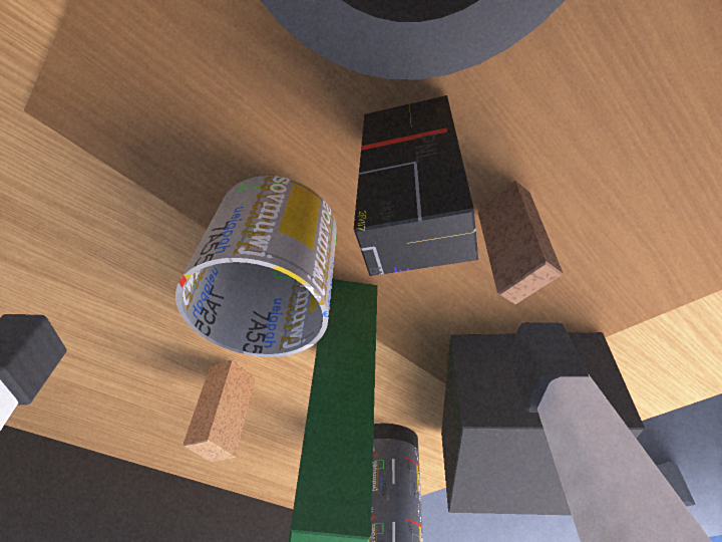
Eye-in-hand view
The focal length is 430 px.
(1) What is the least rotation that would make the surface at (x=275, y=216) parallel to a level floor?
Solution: 88 deg.
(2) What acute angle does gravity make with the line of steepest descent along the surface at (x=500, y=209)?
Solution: 0 deg.
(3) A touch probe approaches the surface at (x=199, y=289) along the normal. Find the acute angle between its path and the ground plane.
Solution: 2 deg.
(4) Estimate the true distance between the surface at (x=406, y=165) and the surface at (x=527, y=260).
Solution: 0.07 meters.
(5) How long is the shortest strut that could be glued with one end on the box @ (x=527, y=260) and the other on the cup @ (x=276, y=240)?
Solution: 0.08 meters.
